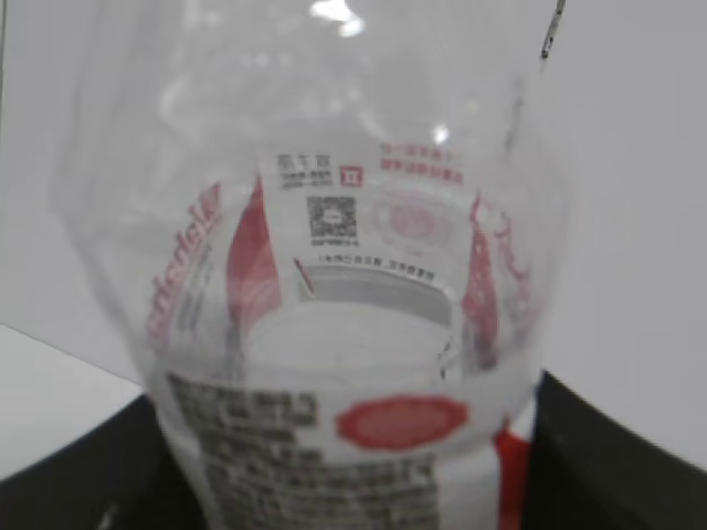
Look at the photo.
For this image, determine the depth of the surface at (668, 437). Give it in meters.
0.302 m.
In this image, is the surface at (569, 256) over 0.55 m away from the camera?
Nope.
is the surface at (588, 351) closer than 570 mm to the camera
Yep.
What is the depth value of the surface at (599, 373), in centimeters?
30.6 cm.
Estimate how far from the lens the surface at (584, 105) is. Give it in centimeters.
27.5 cm.
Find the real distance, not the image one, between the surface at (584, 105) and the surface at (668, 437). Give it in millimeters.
188 mm.
